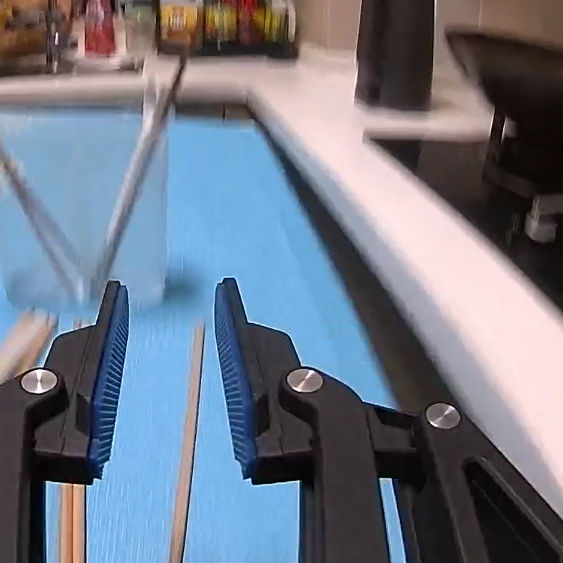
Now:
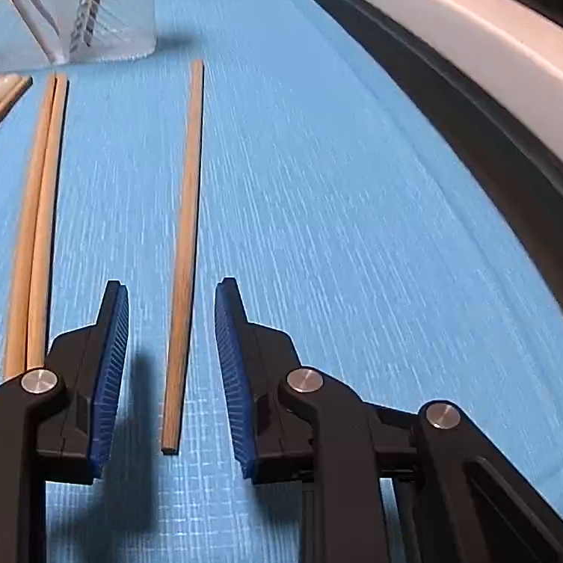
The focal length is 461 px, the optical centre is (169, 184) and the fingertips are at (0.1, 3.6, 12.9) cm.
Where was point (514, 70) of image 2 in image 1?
[459, 352]
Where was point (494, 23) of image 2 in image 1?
[451, 302]
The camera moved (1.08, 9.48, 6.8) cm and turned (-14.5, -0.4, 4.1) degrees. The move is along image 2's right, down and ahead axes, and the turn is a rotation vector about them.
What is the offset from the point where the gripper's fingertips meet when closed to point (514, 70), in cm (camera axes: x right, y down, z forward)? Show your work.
Match in image 1: (459, 352)
Lens distortion: too large to triangulate
Depth by eye ≈ 18.9 cm
Right of the camera ≈ 18.4 cm
Down from the camera ≈ -6.1 cm
Offset = (right, down, depth) − fingertips = (18.4, -6.1, 18.9) − (0.1, 3.6, 12.9) = (18.3, -9.7, 6.0) cm
Would the fingertips close on that exact spot? no
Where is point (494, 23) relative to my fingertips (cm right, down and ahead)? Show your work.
Match in image 1: (451, 302)
Lens distortion: too large to triangulate
Depth by eye ≈ 21.1 cm
Right of the camera ≈ 19.3 cm
Down from the camera ≈ -9.6 cm
Offset = (right, down, depth) − fingertips = (19.3, -9.6, 21.1) − (0.1, 3.6, 12.9) = (19.2, -13.2, 8.2) cm
Would the fingertips close on that exact spot? no
